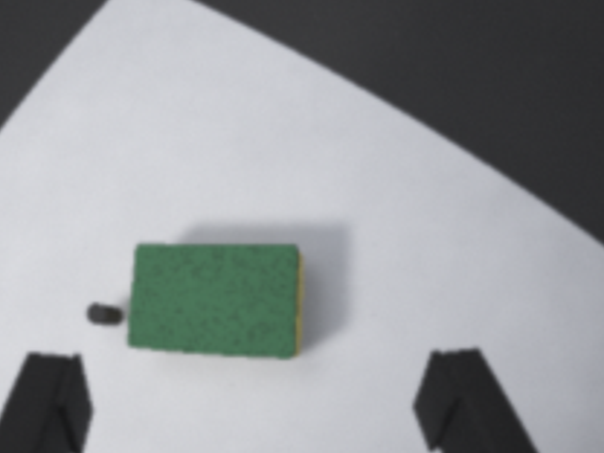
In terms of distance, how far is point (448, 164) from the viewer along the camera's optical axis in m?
0.35

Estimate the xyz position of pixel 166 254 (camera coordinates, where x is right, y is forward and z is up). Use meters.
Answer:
(-0.087, 0.314, -0.018)

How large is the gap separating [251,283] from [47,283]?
177mm

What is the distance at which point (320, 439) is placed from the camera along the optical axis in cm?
31.3

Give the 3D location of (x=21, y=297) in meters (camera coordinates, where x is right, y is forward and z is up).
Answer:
(-0.224, 0.357, -0.062)

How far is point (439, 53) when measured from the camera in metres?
1.37

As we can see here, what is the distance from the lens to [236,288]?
0.998ft

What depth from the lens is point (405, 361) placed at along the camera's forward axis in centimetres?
31.9

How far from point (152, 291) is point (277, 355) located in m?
0.09

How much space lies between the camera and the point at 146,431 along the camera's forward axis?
1.063 ft

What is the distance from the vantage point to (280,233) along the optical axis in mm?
348

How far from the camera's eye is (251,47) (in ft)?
1.27

